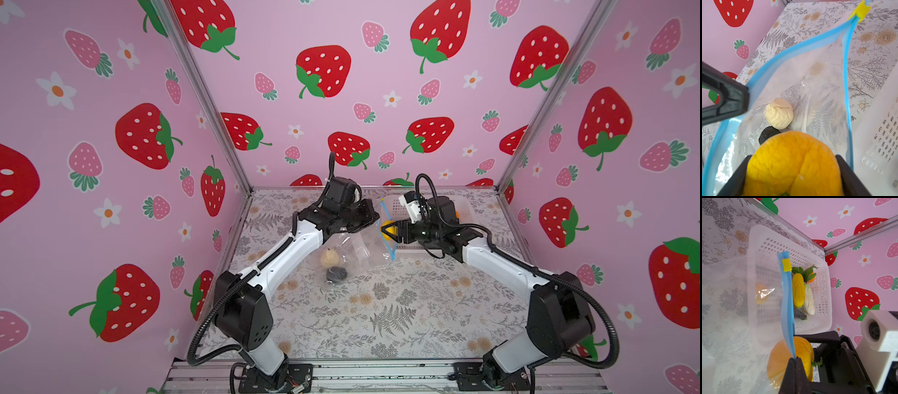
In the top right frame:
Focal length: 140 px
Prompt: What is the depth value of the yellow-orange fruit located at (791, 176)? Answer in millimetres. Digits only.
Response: 72

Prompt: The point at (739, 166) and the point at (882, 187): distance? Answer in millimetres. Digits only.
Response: 240

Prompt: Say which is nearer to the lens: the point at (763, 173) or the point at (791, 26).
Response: point at (763, 173)

